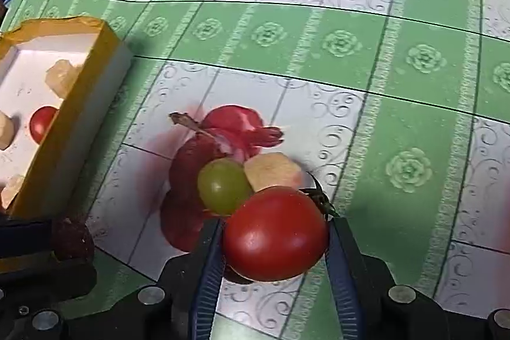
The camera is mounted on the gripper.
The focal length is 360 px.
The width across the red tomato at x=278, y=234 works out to three centimetres.
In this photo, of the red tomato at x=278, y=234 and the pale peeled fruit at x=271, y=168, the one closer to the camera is the red tomato.
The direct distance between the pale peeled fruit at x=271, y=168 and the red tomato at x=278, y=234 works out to seven centimetres.
